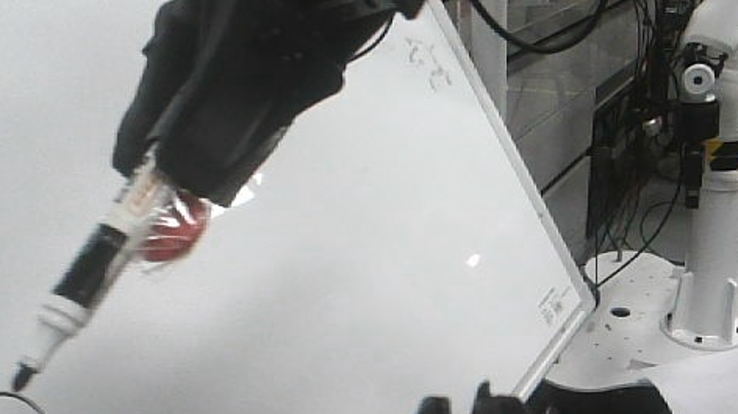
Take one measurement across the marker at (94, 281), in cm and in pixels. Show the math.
Physical size ≈ 1.3 cm
Endpoints: (72, 266), (107, 290)
Size in the image = √((107 − 72)² + (290 − 266)²) = 42 px
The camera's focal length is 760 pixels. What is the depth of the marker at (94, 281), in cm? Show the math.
Depth = focal length × physical size / size in the image = 760 × 1.3 / 42 = 23.5 cm
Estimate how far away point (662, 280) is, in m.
2.53
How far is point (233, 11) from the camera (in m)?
0.26
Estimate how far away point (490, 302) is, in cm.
74.2
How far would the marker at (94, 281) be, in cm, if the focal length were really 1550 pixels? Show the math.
Depth = focal length × physical size / size in the image = 1550 × 1.3 / 42 = 48.0 cm
